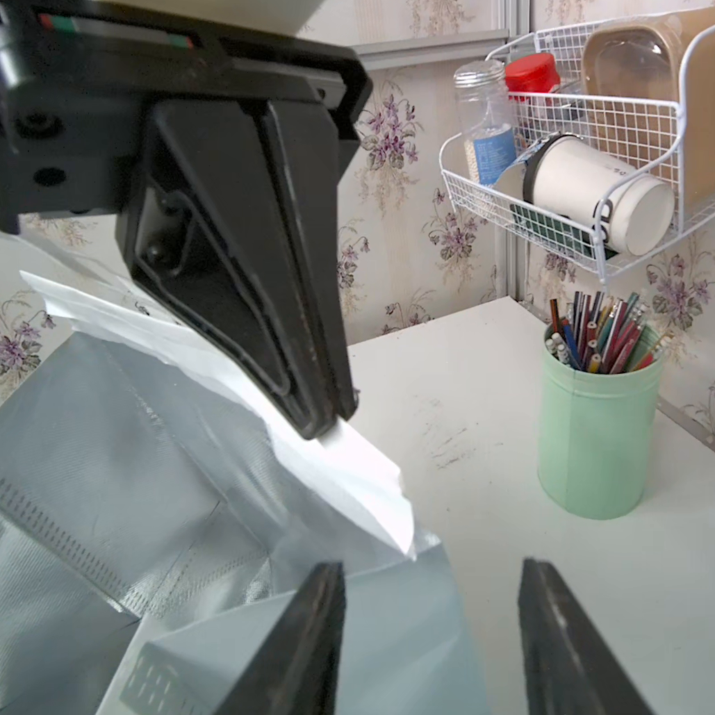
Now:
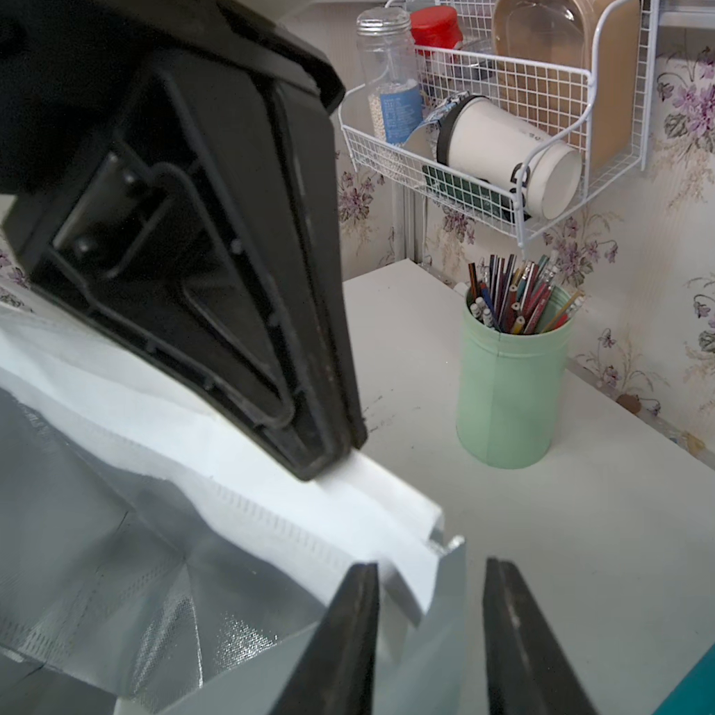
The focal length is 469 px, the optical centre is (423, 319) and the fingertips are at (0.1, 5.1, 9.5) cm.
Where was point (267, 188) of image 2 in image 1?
[254, 200]
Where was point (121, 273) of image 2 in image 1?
[181, 271]
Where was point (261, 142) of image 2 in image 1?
[252, 160]
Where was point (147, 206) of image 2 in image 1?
[186, 220]
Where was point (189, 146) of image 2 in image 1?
[185, 176]
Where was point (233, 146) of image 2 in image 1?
[221, 170]
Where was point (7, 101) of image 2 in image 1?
[77, 158]
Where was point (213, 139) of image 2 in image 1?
[202, 167]
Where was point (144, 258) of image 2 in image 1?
[195, 260]
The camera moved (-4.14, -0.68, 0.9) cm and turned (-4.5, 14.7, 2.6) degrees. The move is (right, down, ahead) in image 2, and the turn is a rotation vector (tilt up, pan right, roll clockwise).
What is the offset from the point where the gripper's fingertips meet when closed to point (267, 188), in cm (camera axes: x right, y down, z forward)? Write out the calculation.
In image 1: (254, 200)
Lens distortion: small
Without the rotation = (254, 200) rotated by (4.5, -14.7, -2.6) degrees = (86, 151)
Parallax in x = 86 - 267 = -181 px
Pixels from centre = 86 - 423 = -337 px
Depth = (focal length · move right - pixels from centre · move ahead) / parallax = (469 · (-4.14) - (-337) · 0.9) / (-181) = (-1941.66 - (-303.3)) / (-181) = -1638.36 / (-181) = 9.1 cm
Right of the camera = (x - centre x) · depth / focal length = (267 - 423) · 9.1 / 469 = -3.0 cm
Down from the camera = (y - centre y) · depth / focal length = (188 - 319) · 9.1 / 469 = -2.5 cm
From the fingertips = (right, down, depth) - fingertips = (-3.0, -2.5, 9.1) - (0.1, 5.1, 9.5) = (-3.1, -7.6, -0.4) cm
Would closing now pinch that exact spot? no
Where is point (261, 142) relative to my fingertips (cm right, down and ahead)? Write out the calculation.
In image 1: (252, 160)
Lens distortion: small
Without the rotation = (252, 160) rotated by (4.5, -14.7, -2.6) degrees = (79, 103)
Parallax in x = 79 - 261 = -182 px
Pixels from centre = 79 - 423 = -344 px
Depth = (focal length · move right - pixels from centre · move ahead) / parallax = (469 · (-4.14) - (-344) · 0.9) / (-182) = (-1941.66 - (-309.6)) / (-182) = -1632.06 / (-182) = 9.0 cm
Right of the camera ≈ -3.1 cm
Down from the camera ≈ -3.2 cm
From the fingertips = (right, down, depth) - fingertips = (-3.1, -3.2, 9.0) - (0.1, 5.1, 9.5) = (-3.2, -8.3, -0.5) cm
Would closing now pinch that exact spot? no
